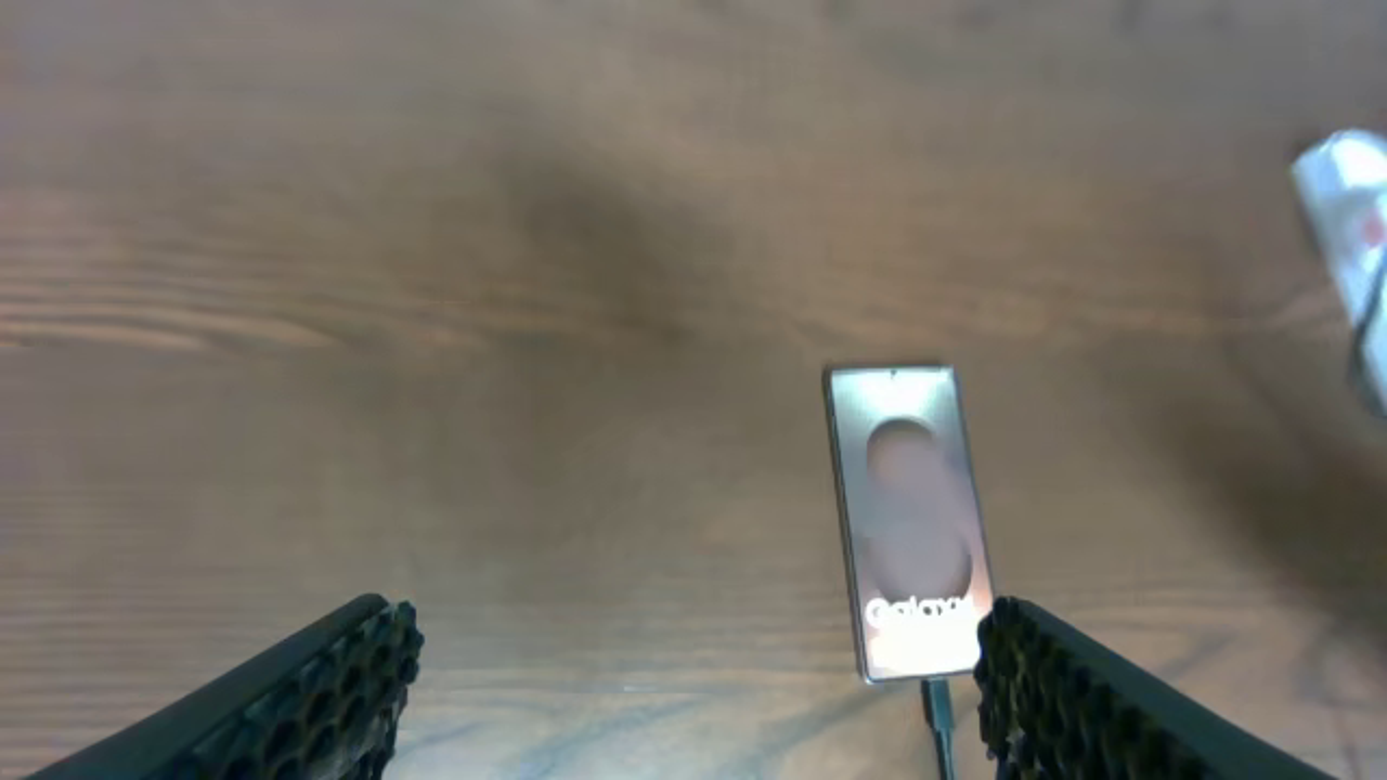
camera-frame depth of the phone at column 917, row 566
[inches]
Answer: 14.5in
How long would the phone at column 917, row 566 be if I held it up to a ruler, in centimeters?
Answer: 16.3cm
